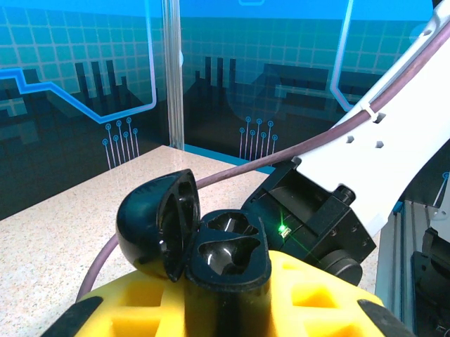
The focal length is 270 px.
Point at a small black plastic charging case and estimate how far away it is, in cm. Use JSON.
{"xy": [219, 249], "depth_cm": 7.3}
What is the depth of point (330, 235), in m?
0.15
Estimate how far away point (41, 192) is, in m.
0.64
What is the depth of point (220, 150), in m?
0.95
